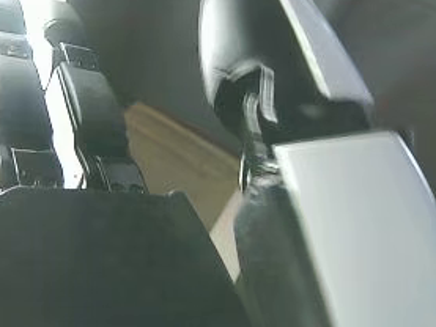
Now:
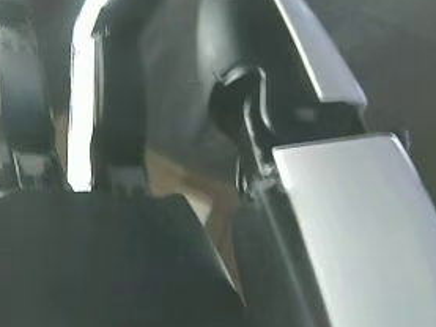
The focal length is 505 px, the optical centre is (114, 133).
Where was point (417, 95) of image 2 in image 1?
out of view
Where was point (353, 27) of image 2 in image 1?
[435, 29]
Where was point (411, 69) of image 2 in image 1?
out of view
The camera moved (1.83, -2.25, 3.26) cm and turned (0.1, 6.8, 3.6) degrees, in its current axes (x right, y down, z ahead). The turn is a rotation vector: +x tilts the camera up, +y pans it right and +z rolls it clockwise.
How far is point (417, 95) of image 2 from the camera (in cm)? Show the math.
Same point in image 1: out of view, so can't triangulate
Depth by eye ~ 90.0 cm
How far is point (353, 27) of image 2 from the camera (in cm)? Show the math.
Same point in image 1: (435, 29)
Lens distortion: too large to triangulate
Depth by eye ~ 87.5 cm
